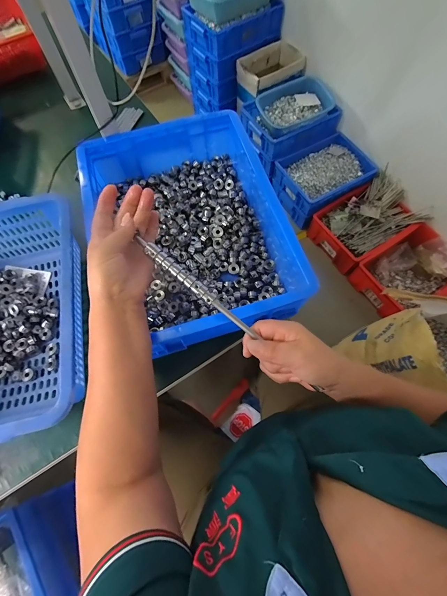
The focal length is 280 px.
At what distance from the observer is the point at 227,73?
149.6cm

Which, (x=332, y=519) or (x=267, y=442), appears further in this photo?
(x=267, y=442)

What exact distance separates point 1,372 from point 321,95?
1781 millimetres

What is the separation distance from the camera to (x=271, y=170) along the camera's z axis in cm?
146.1

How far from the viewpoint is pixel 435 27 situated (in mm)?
887

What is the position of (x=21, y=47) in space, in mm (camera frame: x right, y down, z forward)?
(-518, -642, 708)

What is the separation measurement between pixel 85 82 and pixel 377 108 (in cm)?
144.0

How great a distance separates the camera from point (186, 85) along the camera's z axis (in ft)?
6.210

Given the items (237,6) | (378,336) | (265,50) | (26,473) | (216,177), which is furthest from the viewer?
(265,50)

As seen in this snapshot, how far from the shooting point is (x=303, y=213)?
4.549 feet

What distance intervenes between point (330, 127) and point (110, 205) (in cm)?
154.3

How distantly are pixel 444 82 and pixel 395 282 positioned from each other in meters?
0.756

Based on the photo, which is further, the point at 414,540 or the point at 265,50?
the point at 265,50

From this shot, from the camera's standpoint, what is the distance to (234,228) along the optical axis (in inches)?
20.44

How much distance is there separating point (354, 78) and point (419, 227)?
804mm

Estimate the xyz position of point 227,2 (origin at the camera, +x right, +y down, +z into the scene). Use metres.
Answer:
(0.017, -1.400, 1.308)

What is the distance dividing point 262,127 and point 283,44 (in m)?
0.610

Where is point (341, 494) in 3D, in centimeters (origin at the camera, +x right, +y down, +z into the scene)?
(9.2, 15.3, 21.5)

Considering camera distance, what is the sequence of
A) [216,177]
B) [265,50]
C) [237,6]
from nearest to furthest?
1. [216,177]
2. [237,6]
3. [265,50]

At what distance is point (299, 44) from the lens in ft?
5.153

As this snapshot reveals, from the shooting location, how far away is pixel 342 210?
4.501 feet

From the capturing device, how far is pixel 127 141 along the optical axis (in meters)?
0.524
